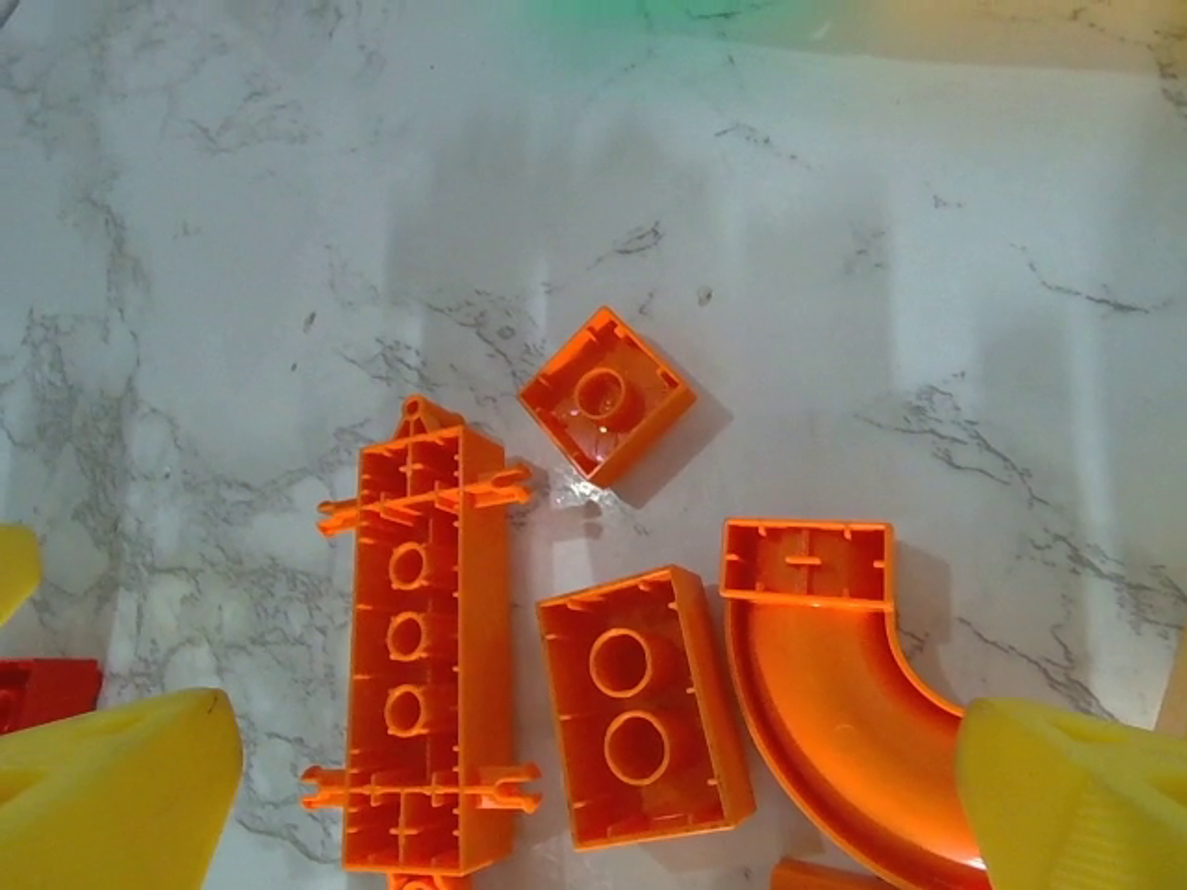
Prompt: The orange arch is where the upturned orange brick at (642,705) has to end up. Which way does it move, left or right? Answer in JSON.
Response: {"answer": "right"}

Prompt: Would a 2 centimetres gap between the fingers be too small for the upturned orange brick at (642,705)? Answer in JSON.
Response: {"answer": true}

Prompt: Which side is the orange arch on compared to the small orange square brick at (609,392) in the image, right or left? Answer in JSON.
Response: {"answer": "right"}

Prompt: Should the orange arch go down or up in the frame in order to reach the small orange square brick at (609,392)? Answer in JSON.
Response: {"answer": "up"}

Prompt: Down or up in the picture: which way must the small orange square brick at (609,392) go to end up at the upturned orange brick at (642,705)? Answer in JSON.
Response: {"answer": "down"}

